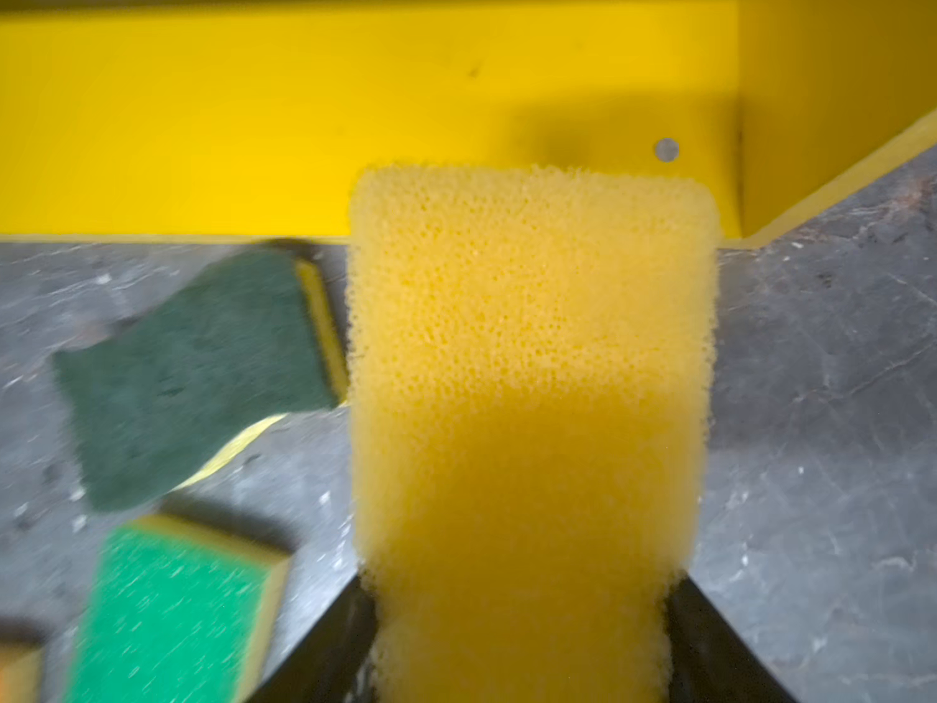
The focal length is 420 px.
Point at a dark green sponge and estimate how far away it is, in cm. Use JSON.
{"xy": [220, 362], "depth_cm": 17.1}
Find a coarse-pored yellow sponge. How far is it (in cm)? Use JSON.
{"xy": [535, 284], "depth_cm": 6.2}
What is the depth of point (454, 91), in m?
0.18
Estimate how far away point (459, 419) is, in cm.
6.3
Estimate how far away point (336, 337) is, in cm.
18.8
